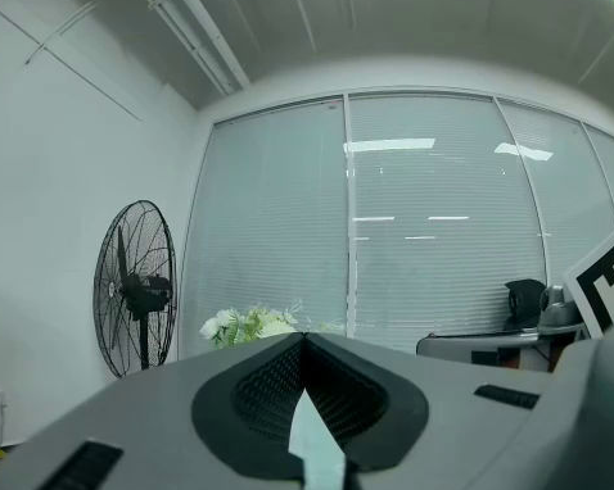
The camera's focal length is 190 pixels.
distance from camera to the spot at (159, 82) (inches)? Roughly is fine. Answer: The camera is 42 inches from the spot at (159, 82).
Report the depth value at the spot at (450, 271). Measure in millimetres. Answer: Around 792 millimetres.
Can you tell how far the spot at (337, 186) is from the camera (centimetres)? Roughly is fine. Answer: 101 centimetres or so.
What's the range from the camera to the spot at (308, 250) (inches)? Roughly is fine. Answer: I'd say 39 inches.
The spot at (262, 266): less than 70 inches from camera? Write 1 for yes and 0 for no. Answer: 1
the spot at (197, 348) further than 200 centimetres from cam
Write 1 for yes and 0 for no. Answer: 0
